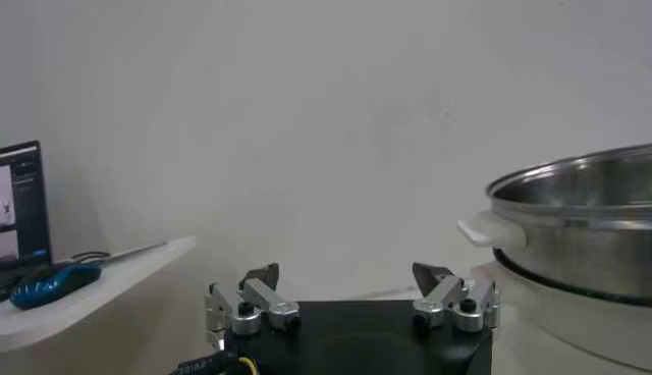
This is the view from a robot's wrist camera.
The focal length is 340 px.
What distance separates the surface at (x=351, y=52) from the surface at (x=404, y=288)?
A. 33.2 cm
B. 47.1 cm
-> B. 47.1 cm
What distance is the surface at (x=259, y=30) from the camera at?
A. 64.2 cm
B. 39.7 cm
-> A. 64.2 cm
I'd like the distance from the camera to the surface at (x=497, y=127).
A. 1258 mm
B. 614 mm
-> B. 614 mm
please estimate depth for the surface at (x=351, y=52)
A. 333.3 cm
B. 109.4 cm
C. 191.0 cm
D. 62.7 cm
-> D. 62.7 cm
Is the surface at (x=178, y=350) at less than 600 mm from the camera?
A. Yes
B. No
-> B. No
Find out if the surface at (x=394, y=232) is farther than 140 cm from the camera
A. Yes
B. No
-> B. No
